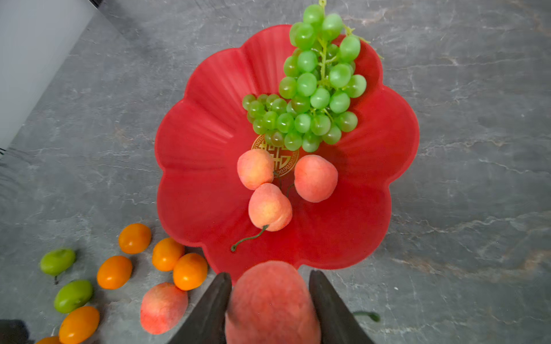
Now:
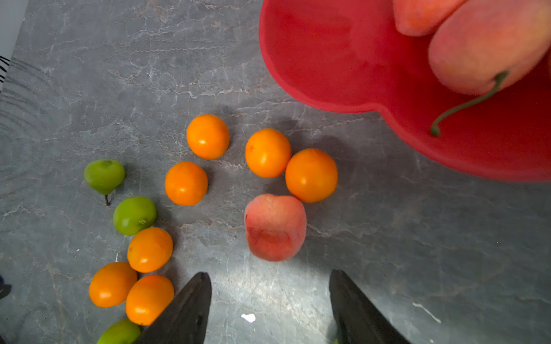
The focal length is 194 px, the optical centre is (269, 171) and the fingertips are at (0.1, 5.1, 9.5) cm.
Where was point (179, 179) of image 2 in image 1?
[108, 270]
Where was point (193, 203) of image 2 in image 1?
[117, 287]
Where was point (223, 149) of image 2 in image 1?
[145, 246]
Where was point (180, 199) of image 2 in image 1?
[107, 285]
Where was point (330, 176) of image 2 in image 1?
[199, 273]
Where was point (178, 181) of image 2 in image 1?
[106, 272]
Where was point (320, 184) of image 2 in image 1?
[192, 279]
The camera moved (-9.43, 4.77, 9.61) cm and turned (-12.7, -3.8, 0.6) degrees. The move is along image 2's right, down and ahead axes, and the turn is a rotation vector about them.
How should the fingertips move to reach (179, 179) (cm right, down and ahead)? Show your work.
Same point in image 1: (108, 270)
Lens distortion: small, but non-square pixels can throw off triangulation
Depth by eye ≈ 14.3 cm
Right of the camera = (x − centre x) × depth / focal length = (179 − 269) × 14.3 / 194 = -6.6 cm
Down from the camera = (y − centre y) × depth / focal length = (179 − 171) × 14.3 / 194 = 0.6 cm
From the fingertips = (right, down, depth) − fingertips = (-6.6, 0.6, 14.3) − (0.1, 5.1, 9.5) = (-6.7, -4.5, 4.8) cm
Would the fingertips close on that exact spot? no
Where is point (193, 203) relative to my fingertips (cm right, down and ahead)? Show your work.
Same point in image 1: (117, 287)
Lens distortion: small, but non-square pixels can throw off triangulation
Depth by eye ≈ 15.1 cm
Right of the camera ≈ -5.9 cm
Down from the camera ≈ 2.3 cm
From the fingertips = (right, down, depth) − fingertips = (-5.9, 2.3, 15.1) − (0.1, 5.1, 9.5) = (-6.0, -2.8, 5.6) cm
Would the fingertips close on that exact spot? no
